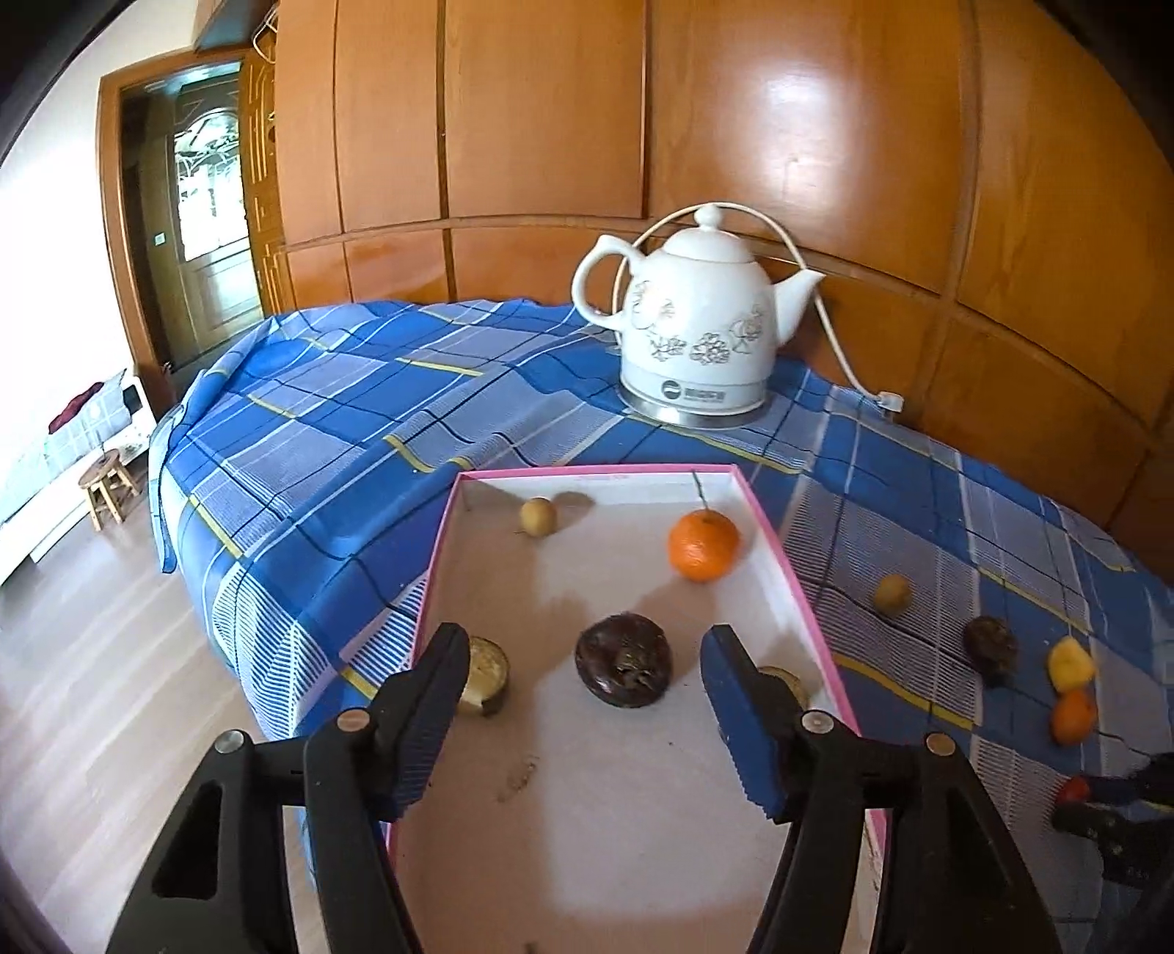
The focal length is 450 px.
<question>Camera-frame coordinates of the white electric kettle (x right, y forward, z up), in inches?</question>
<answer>(3.8, 13.3, 6.1)</answer>
